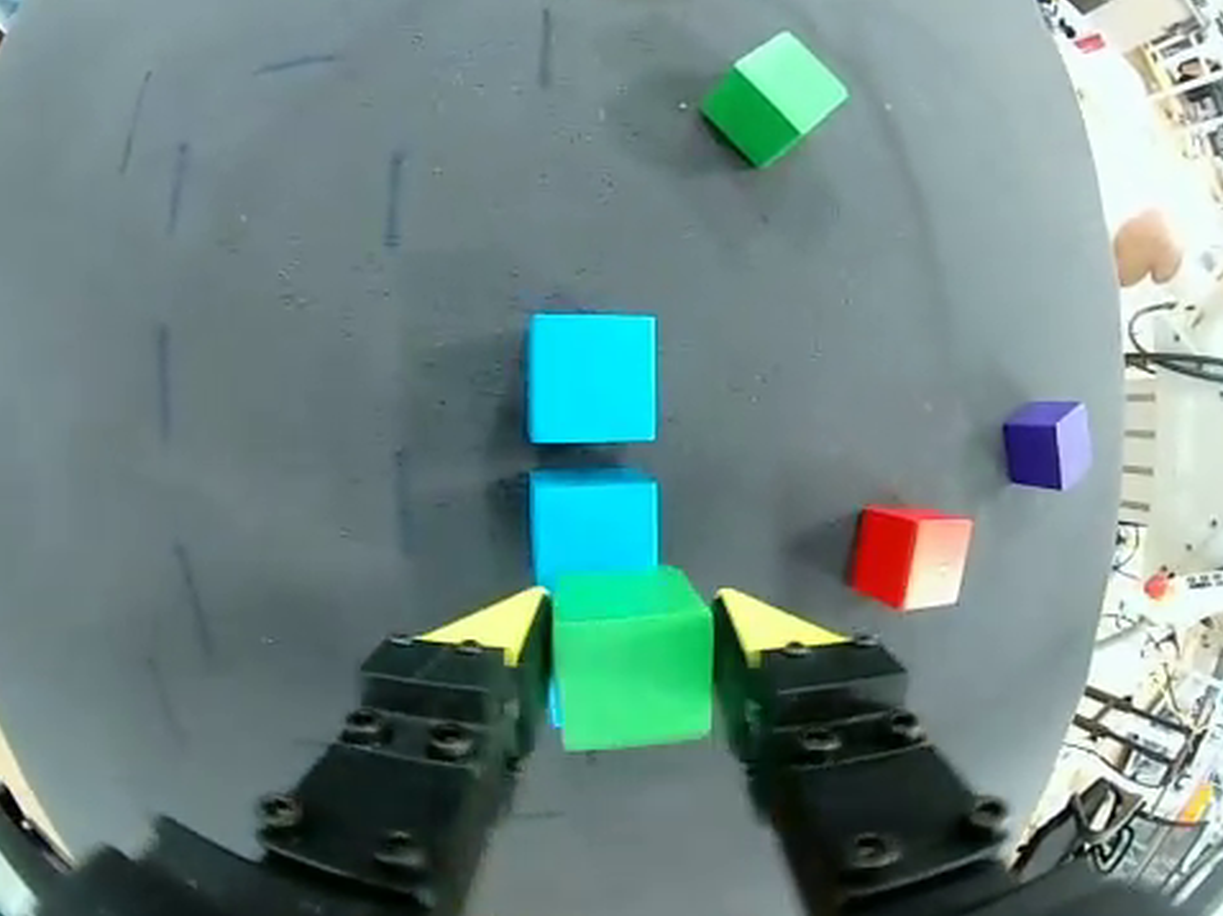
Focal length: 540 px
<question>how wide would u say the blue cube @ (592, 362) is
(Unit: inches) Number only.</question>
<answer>1.2</answer>
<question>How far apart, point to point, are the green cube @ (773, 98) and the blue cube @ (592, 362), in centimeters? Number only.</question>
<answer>9.5</answer>
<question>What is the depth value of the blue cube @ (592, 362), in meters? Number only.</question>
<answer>0.126</answer>
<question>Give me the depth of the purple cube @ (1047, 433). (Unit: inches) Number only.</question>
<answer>6.8</answer>
